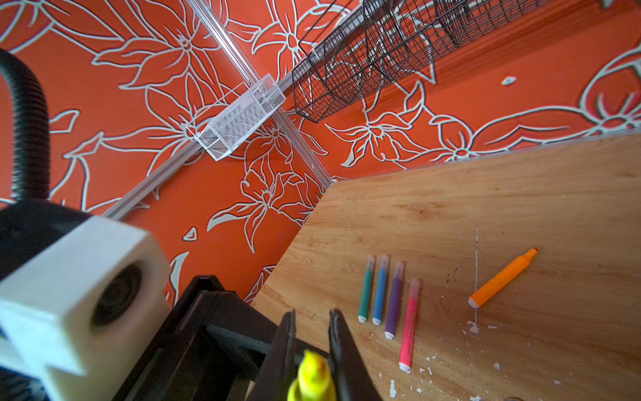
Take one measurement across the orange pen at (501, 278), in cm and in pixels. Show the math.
True span: about 12.3 cm
Edges: (470, 305), (538, 248)
Span in pixels = sqrt((538 - 470)^2 + (305 - 248)^2) = 89 px
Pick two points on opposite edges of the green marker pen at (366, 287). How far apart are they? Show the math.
True span: about 13.5 cm
Edges: (361, 322), (372, 255)
Span in pixels = sqrt((372 - 361)^2 + (322 - 255)^2) = 68 px
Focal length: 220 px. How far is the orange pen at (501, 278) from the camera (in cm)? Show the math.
Depth = focal length * true span / span in pixels = 220 * 12.3 / 89 = 30.4 cm
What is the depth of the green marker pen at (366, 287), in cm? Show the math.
Depth = focal length * true span / span in pixels = 220 * 13.5 / 68 = 43.7 cm
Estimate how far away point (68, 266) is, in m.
0.06
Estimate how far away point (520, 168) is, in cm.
43.6
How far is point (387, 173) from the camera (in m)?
0.72
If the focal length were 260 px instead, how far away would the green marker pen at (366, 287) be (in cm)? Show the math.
Depth = focal length * true span / span in pixels = 260 * 13.5 / 68 = 51.6 cm
